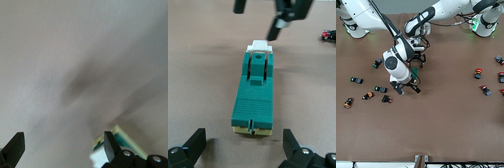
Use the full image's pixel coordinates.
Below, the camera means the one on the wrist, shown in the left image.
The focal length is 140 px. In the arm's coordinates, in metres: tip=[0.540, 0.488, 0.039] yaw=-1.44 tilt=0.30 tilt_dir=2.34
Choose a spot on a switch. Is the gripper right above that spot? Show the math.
Switch: at (127, 143)
Spot straight below the gripper: (72, 116)
Error right in the image: about 0.078 m
Error up in the image: about -0.021 m
Image right, in the arm's axes = (cos(yaw), sin(yaw)) = (cos(-1.44), sin(-1.44)) = (0.130, -0.991)
Image up, in the arm's axes = (-sin(yaw), cos(yaw)) = (0.991, 0.130)
Move = error right * image right + error up * image up = 0.078 * (0.130, -0.991) + (-0.021) * (0.991, 0.130) = (-0.011, -0.080) m
New position = tip + move = (0.540, 0.488) + (-0.011, -0.080) = (0.529, 0.408) m
Distance to move = sqrt((-0.011)^2 + (-0.080)^2) = 0.081 m
Lined up (within 0.02 m)? 0.081 >= 0.02, so no
